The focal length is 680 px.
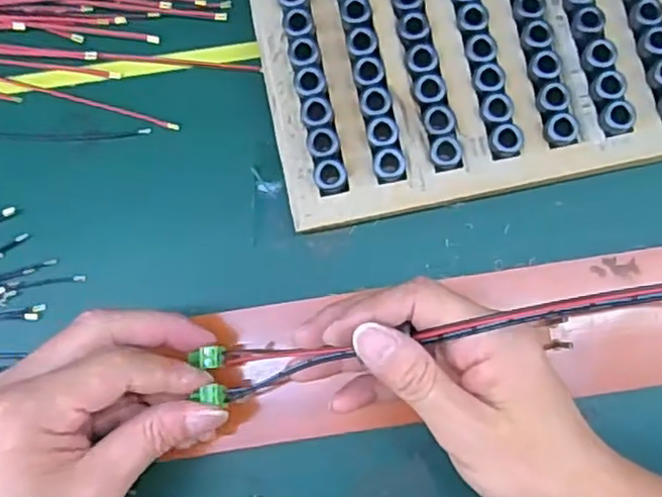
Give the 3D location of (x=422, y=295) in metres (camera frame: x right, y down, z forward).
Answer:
(0.041, 0.020, 0.296)

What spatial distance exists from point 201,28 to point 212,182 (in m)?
0.094

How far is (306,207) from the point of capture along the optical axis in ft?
1.195

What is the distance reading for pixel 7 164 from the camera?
1.320 ft

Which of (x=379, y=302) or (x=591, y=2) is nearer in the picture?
(x=379, y=302)

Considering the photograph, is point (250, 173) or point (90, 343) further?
point (250, 173)

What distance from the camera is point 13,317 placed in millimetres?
391

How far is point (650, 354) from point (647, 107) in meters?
0.132

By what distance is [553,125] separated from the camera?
34.8 cm

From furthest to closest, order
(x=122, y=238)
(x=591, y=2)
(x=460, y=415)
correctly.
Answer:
(x=122, y=238)
(x=591, y=2)
(x=460, y=415)

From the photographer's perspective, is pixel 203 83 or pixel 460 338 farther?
pixel 203 83

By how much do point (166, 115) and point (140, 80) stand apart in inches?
1.08

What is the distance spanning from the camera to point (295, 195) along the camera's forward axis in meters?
0.367

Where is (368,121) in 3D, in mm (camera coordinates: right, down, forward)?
(21, -68, 361)

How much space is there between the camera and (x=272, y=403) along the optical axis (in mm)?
386

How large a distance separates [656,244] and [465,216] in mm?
108

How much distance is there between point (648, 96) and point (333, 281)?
0.199 m

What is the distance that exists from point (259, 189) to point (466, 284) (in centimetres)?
12.7

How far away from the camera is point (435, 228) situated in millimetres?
377

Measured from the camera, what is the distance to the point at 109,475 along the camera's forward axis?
0.305m

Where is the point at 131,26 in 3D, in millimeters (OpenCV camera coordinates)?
(-116, -131, 408)

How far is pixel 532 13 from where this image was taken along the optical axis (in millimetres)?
356

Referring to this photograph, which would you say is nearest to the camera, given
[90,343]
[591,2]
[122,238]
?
[90,343]
